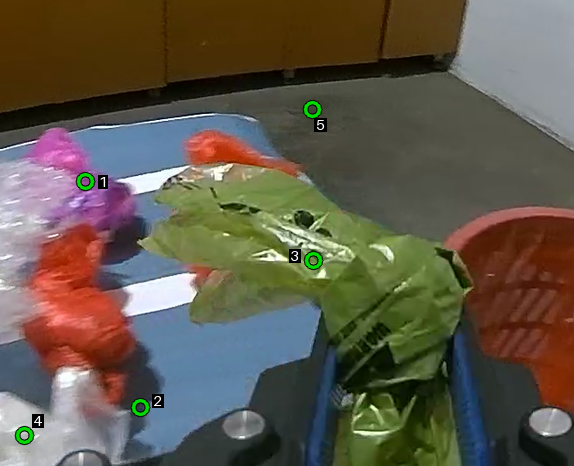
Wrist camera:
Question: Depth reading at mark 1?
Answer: 35.2 centimeters

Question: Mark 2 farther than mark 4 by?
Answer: 6.9 centimeters

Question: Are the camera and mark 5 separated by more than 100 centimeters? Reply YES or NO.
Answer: YES

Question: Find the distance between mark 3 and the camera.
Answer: 12.1 centimeters

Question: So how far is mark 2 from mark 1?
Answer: 16.0 centimeters

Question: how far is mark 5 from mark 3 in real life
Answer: 165.1 centimeters

